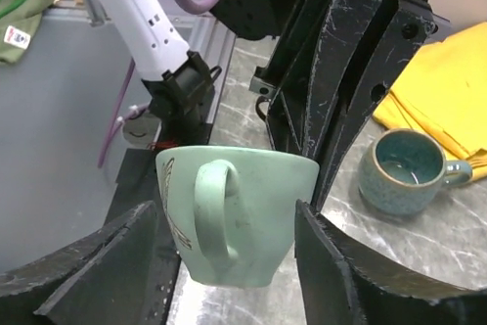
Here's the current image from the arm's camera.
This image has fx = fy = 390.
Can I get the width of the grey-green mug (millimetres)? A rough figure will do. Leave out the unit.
101
